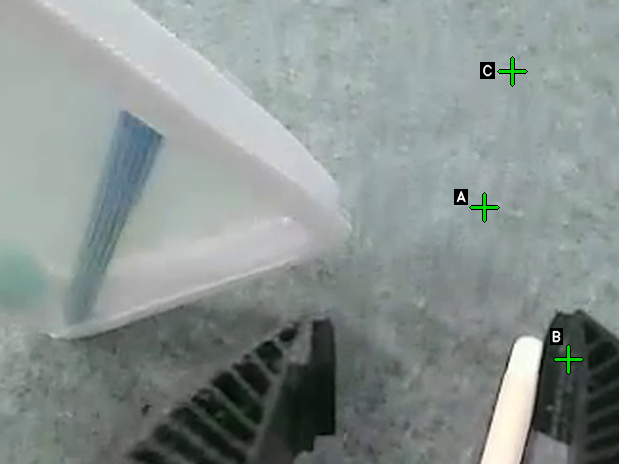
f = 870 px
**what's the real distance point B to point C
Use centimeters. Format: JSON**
{"result_cm": 23.2}

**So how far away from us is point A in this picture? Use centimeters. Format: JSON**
{"result_cm": 30.2}

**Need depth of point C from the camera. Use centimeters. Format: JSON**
{"result_cm": 32.9}

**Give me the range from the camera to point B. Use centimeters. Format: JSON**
{"result_cm": 11.6}

